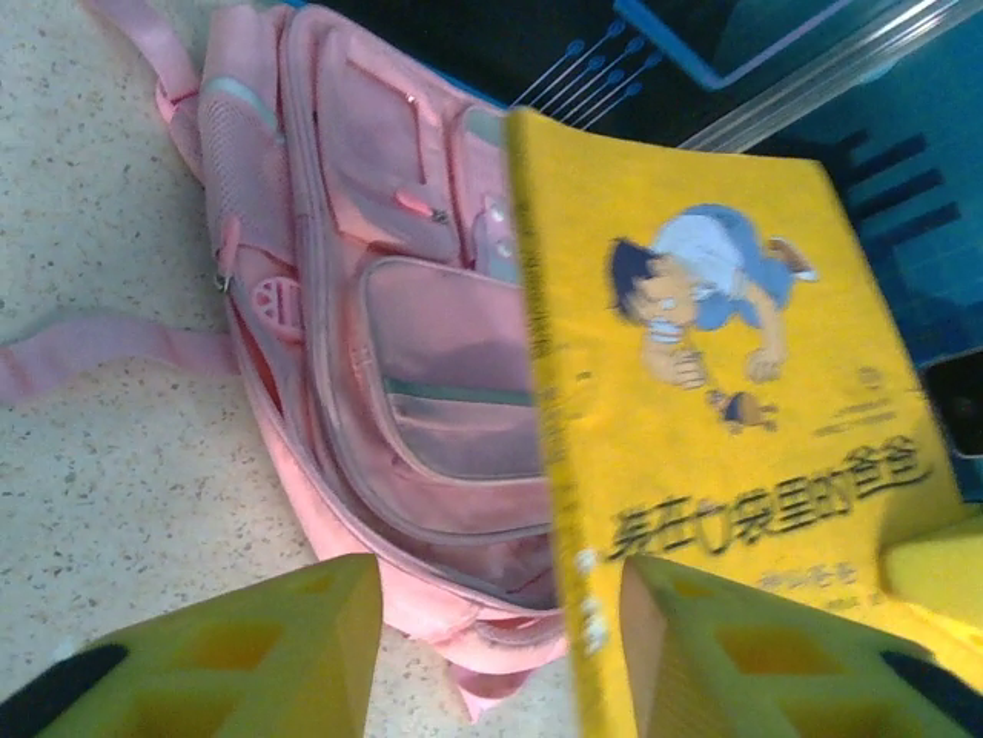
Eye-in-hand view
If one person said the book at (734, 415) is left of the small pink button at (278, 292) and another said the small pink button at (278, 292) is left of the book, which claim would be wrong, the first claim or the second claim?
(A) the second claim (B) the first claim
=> B
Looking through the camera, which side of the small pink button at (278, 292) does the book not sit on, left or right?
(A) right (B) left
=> B
